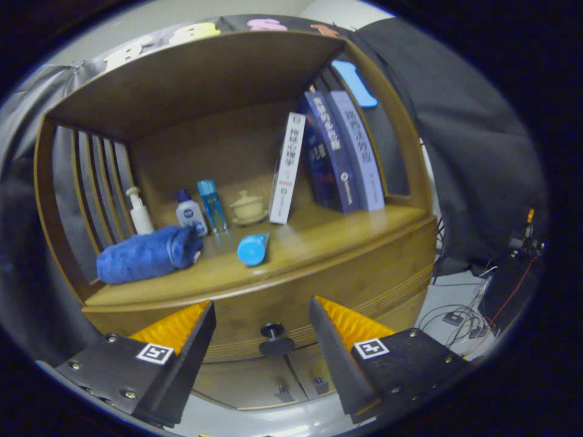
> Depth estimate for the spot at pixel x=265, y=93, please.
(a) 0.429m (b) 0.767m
(a) 0.429m
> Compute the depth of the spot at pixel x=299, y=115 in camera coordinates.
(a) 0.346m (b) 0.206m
(a) 0.346m
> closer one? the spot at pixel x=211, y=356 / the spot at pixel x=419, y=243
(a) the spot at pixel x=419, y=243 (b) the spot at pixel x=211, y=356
(b) the spot at pixel x=211, y=356
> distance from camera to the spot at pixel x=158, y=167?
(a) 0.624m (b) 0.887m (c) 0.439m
(c) 0.439m
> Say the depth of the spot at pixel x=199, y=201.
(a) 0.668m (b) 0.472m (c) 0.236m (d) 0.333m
(b) 0.472m
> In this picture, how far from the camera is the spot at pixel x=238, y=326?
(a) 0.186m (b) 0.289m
(a) 0.186m
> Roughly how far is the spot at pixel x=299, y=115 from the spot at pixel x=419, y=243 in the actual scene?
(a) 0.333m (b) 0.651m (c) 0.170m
(a) 0.333m
